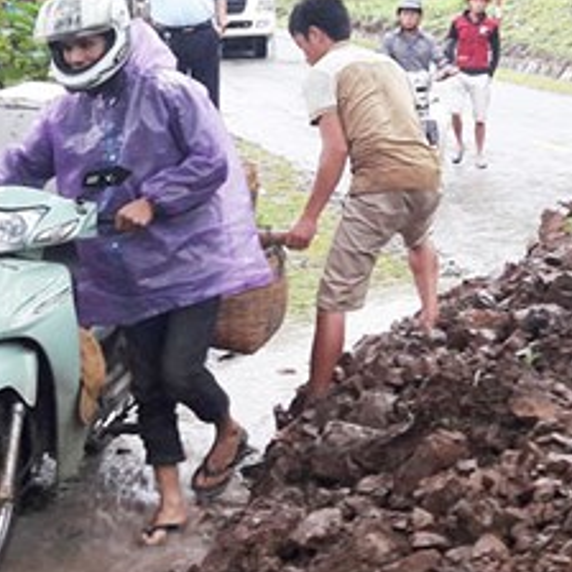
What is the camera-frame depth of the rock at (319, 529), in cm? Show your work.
Opposite edges: (293, 541), (342, 511)
Real size across the line of sight ≈ 16.7 cm
Size in pixels = √((342 − 293)² + (541 − 511)²) = 57 px
Focal length ≈ 1380 px
Distance from the camera = focal length × real size ÷ size in pixels = 1380 × 16.7 ÷ 57 = 404.3 cm
